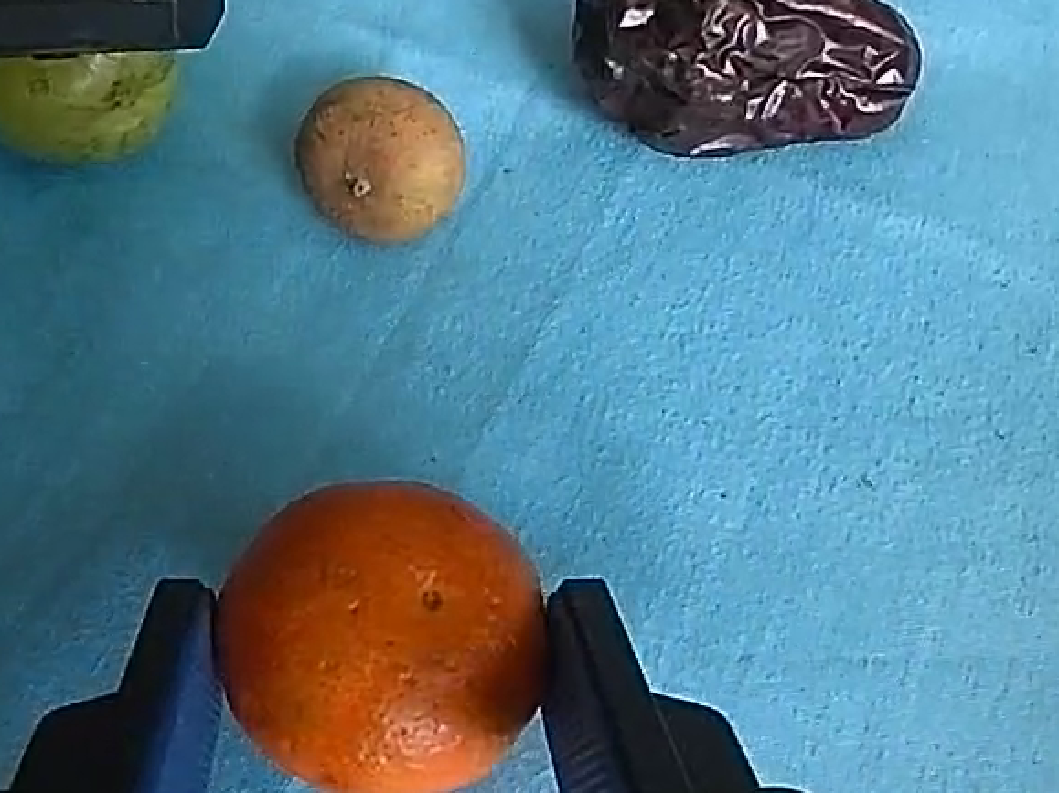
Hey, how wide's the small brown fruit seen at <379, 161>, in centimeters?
2.6 centimeters
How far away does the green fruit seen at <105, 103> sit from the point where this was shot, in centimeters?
17.4 centimeters
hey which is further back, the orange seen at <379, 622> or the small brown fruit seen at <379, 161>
the small brown fruit
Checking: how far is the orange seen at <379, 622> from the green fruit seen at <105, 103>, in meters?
0.102 meters
